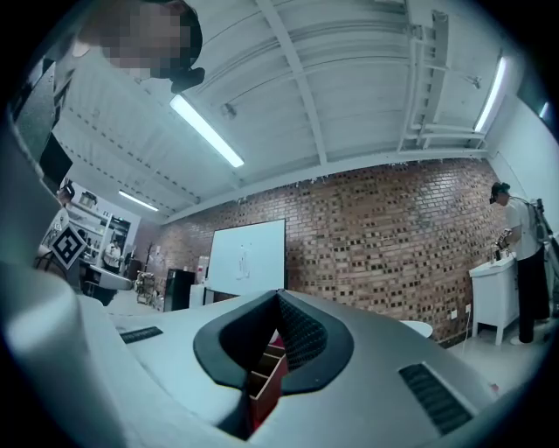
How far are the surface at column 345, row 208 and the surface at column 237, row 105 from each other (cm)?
roughly 207.3 cm
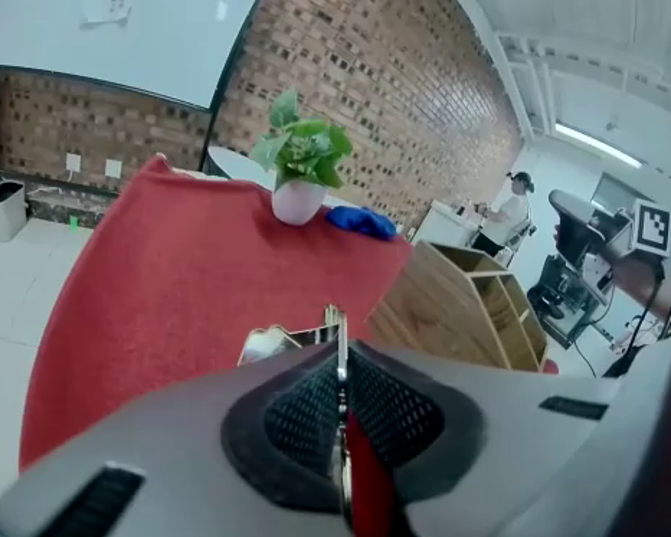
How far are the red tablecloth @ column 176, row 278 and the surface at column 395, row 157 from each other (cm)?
roughly 195.2 cm
